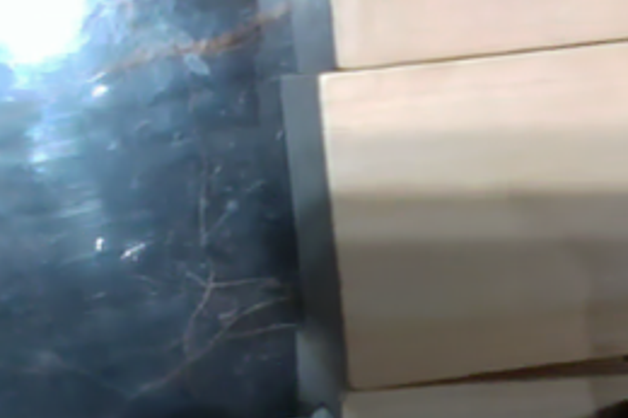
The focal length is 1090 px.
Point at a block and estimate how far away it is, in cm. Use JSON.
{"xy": [472, 163], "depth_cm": 19.8}
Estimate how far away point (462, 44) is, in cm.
19.6
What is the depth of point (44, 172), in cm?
24.5
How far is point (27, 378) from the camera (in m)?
0.249
